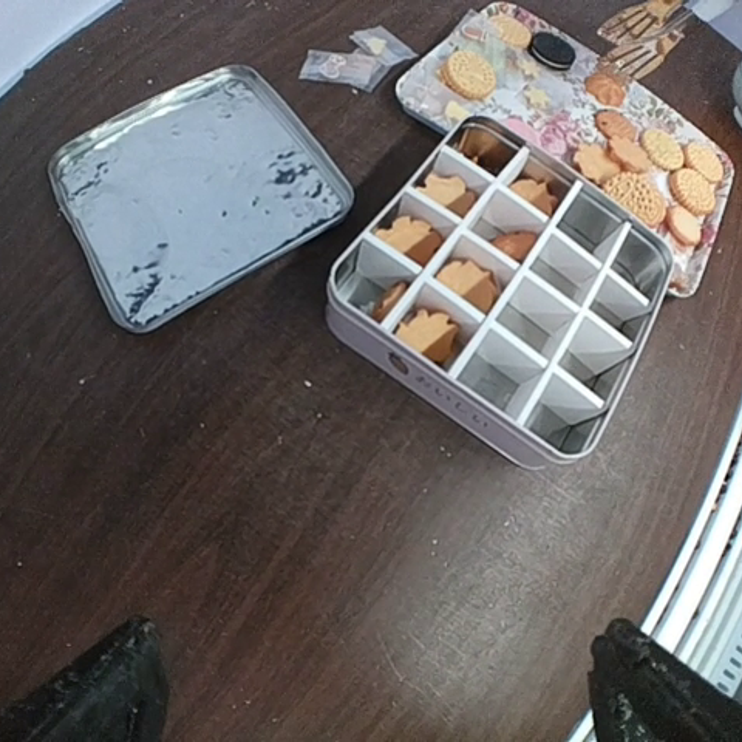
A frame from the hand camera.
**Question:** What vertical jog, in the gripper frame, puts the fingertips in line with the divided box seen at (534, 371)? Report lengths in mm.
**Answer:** down 29

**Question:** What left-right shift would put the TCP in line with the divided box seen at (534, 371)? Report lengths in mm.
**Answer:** right 92

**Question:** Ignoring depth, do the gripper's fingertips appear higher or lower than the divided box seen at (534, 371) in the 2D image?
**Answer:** lower

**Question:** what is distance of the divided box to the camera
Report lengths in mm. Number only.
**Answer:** 300

